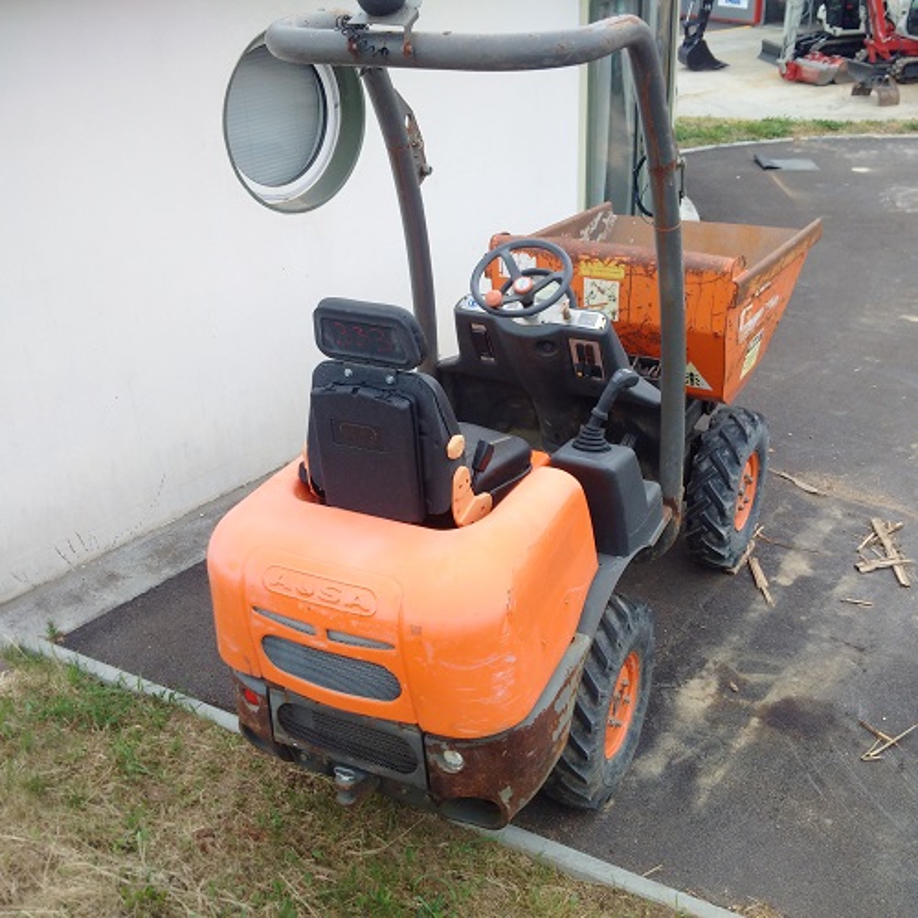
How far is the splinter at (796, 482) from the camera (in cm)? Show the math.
Edge pixels: (773, 471), (825, 496)
Actual size ≈ 28.6 cm
Apparent size = √((825 − 773)² + (496 − 471)²) = 58 px
Focal length ≈ 1060 px
Depth = focal length × actual size ÷ apparent size = 1060 × 28.6 ÷ 58 = 522.7 cm
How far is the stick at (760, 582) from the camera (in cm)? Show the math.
Edge pixels: (749, 554), (770, 605)
Actual size ≈ 23.4 cm
Apparent size = √((770 − 749)² + (605 − 554)²) = 55 px
Depth = focal length × actual size ÷ apparent size = 1060 × 23.4 ÷ 55 = 451.0 cm
